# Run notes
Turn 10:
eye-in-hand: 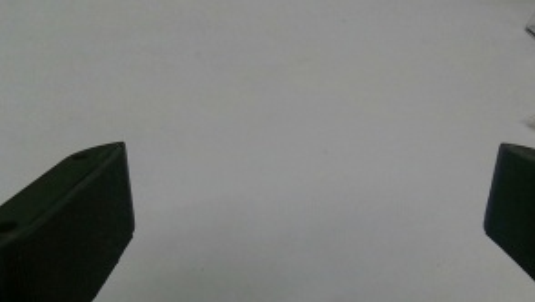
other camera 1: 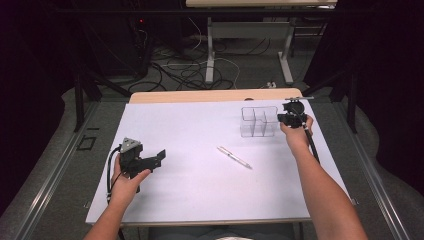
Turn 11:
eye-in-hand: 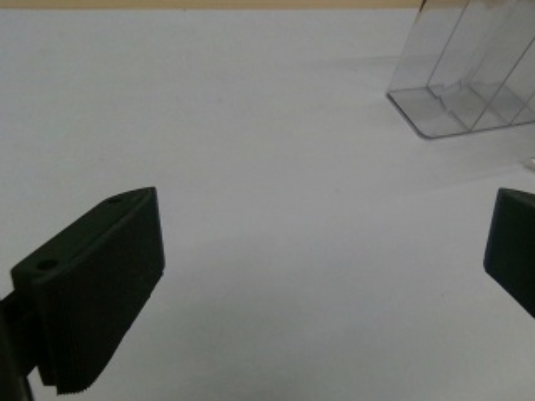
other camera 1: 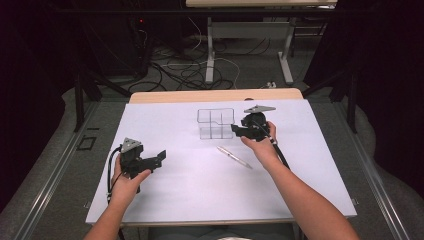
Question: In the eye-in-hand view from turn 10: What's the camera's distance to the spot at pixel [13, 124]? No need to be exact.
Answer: I'd estimate 20 centimetres.

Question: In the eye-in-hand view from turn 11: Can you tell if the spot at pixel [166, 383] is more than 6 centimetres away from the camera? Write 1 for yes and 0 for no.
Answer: 1

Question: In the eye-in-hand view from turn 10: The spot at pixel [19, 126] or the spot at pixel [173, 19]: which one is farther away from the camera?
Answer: The spot at pixel [173, 19].

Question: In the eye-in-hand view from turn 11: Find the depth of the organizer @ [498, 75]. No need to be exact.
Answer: Close to 22 centimetres.

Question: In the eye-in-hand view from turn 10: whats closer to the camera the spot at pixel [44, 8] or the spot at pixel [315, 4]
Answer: The spot at pixel [44, 8] is closer to the camera.

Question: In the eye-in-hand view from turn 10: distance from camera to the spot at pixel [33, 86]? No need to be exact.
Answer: That's 22 centimetres.

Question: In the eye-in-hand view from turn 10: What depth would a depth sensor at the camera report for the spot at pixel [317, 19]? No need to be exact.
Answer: I'd estimate 31 centimetres.

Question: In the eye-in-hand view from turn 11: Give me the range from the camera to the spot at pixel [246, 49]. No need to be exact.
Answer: Roughly 31 centimetres from the viewpoint.

